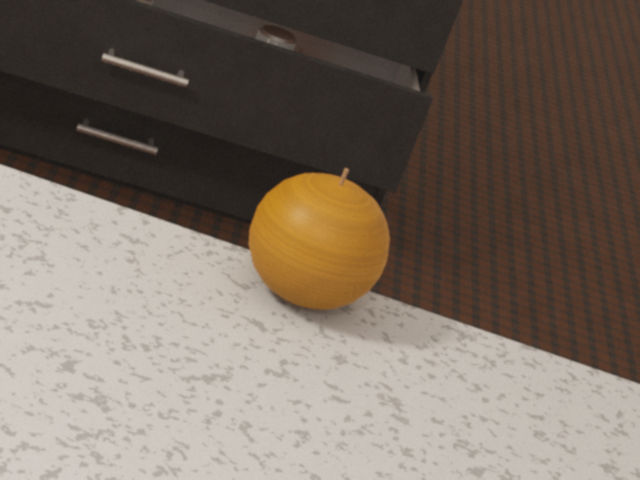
the surface at x=425, y=393 distance to camera: 1078 millimetres
the surface at x=301, y=275 compared to the surface at x=478, y=267, nearer: the surface at x=301, y=275
measured depth of the surface at x=319, y=290: 1087 millimetres
nearest to cam (the surface at x=466, y=28|the surface at x=505, y=229): the surface at x=505, y=229
